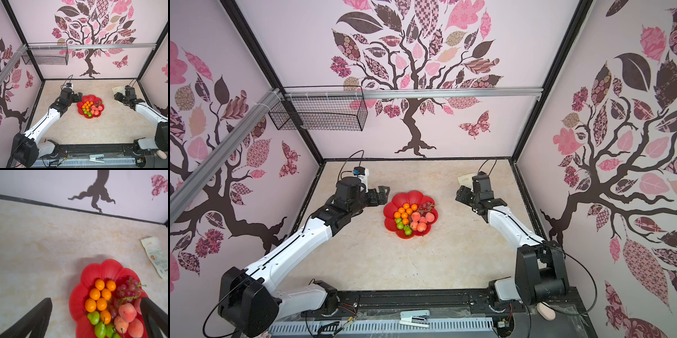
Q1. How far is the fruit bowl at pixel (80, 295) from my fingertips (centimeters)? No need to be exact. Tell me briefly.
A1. roughly 19 centimetres

